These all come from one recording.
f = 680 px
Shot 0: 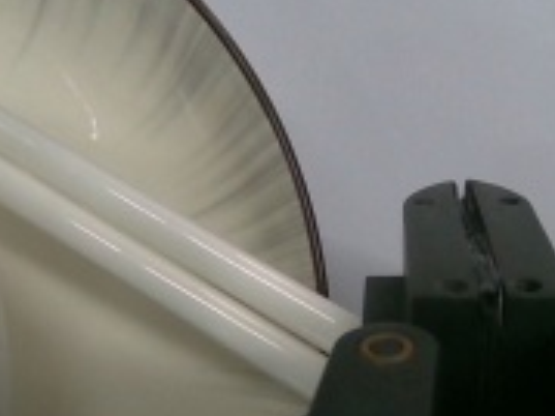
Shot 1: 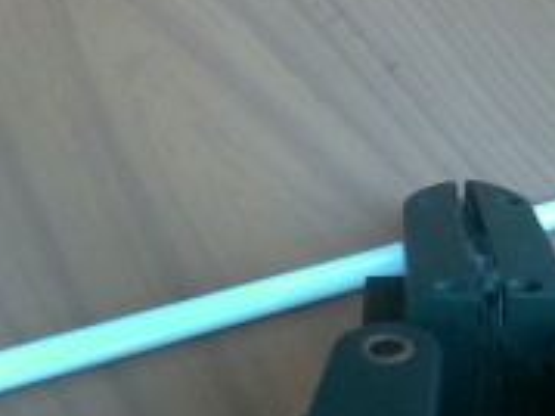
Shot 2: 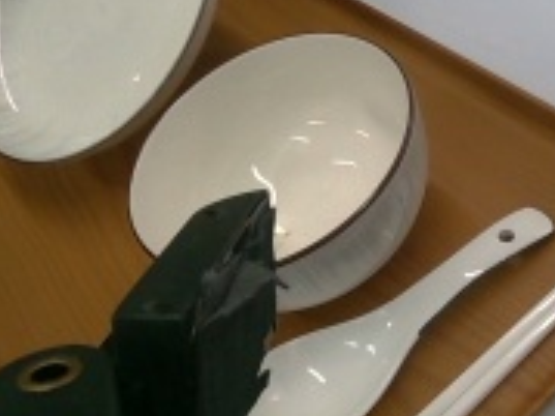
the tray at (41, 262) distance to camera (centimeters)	38
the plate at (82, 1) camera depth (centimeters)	40
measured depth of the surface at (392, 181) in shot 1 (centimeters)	12
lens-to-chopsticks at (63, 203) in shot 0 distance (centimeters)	13
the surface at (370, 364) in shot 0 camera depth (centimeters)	7
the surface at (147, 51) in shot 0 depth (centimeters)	13
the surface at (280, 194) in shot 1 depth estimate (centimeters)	12
